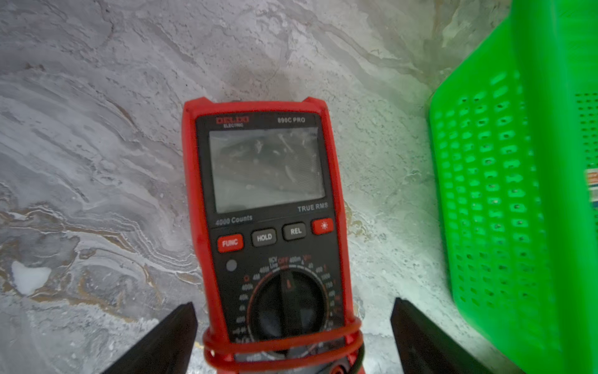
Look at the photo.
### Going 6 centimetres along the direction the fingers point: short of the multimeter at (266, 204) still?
Nope.

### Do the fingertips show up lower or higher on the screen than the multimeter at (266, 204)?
Lower.

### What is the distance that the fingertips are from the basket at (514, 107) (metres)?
0.139 metres.

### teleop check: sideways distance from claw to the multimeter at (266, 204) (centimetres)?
Left 1.3 centimetres.

